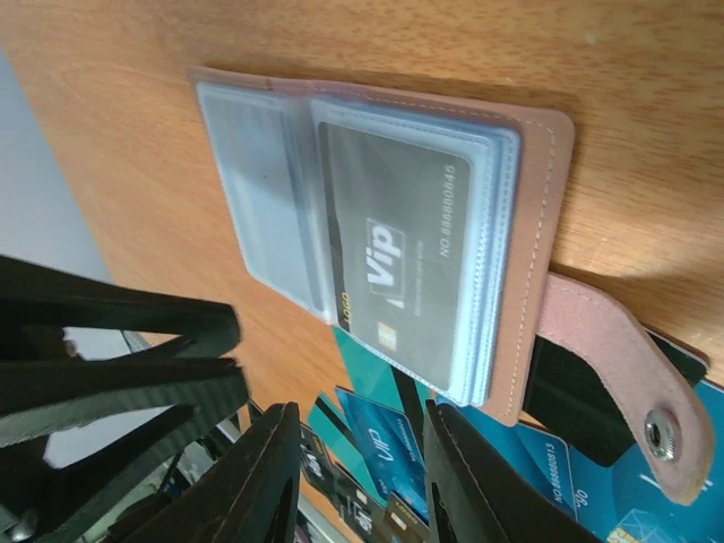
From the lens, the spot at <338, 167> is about 0.138 m away.
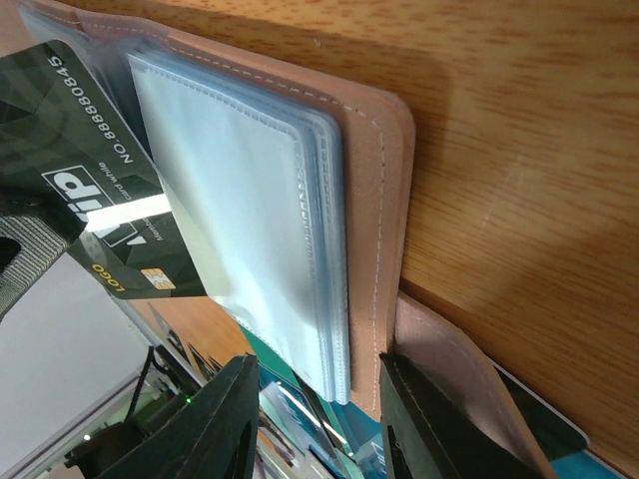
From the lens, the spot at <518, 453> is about 0.067 m away.
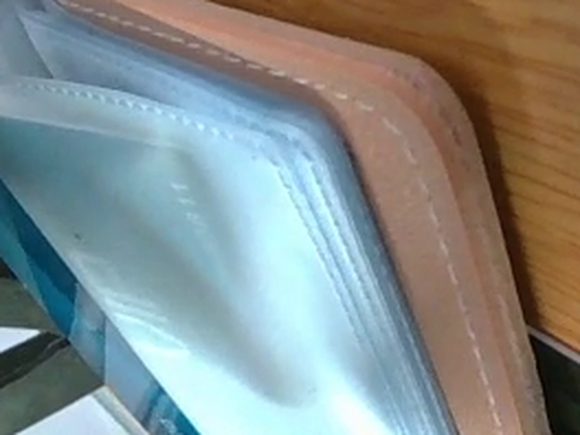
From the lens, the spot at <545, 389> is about 0.075 m away.
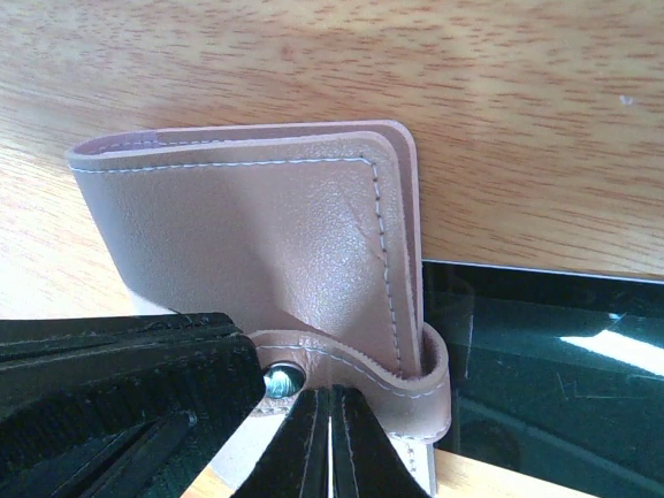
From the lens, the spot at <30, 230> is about 0.154 m away.
